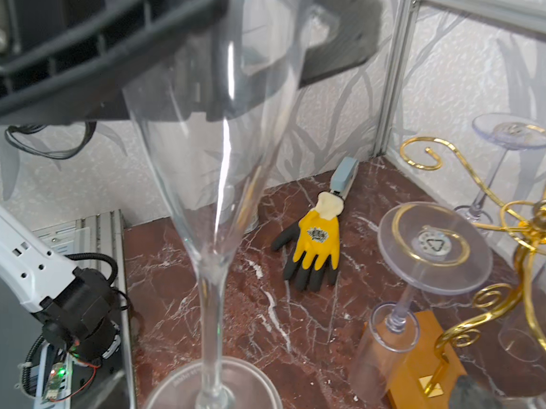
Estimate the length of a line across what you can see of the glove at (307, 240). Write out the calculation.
Physical span ≈ 12.8 cm
Edge pixels: (276, 237), (339, 243)
Span in the image = sqrt((339 - 276)^2 + (243 - 237)^2) = 63 px
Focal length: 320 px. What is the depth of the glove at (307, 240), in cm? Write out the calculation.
Distance = focal length * physical span / span in the image = 320 * 12.8 / 63 = 65.0 cm
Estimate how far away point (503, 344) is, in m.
0.521
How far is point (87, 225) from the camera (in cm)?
71.5
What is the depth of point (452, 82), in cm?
70.5
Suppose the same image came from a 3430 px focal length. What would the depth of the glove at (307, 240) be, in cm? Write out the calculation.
Distance = focal length * physical span / span in the image = 3430 * 12.8 / 63 = 696.9 cm
